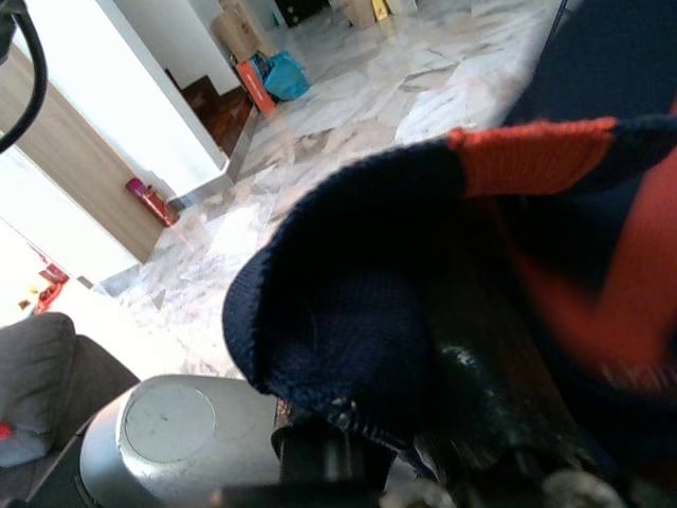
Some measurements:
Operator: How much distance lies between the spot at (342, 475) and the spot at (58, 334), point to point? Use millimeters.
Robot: 1173
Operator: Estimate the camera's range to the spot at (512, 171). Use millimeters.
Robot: 58
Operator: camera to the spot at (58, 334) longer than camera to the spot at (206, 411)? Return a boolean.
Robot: true
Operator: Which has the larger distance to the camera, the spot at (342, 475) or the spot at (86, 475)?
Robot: spot at (86, 475)
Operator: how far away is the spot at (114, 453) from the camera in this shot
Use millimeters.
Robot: 238
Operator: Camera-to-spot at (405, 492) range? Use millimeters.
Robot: 67
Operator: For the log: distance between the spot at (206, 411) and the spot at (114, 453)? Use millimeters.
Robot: 53
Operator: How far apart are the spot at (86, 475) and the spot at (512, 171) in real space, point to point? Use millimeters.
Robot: 289
